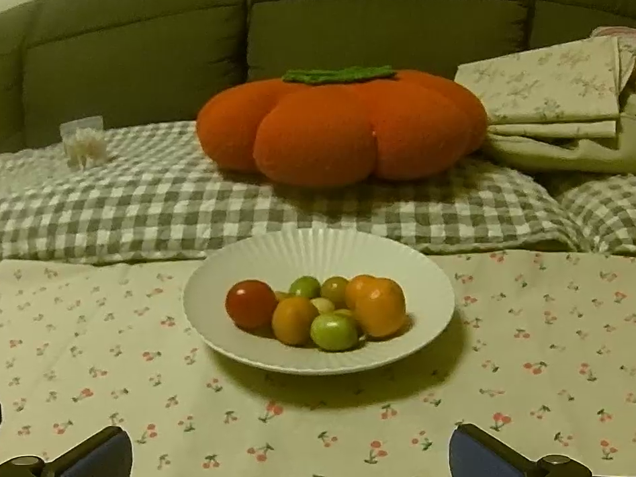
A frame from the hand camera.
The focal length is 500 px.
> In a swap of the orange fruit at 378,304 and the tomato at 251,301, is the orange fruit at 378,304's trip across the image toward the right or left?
left
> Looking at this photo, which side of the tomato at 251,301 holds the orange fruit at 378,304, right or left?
right
